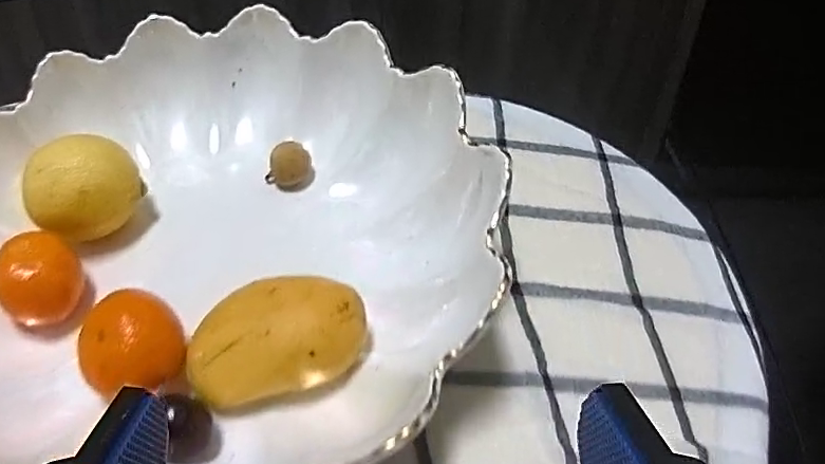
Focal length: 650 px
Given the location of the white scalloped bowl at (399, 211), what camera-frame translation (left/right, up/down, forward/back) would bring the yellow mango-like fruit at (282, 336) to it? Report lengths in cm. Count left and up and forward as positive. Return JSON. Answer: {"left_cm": -4.8, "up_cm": 4.8, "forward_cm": 7.2}
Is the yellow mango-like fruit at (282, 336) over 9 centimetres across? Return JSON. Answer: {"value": false}
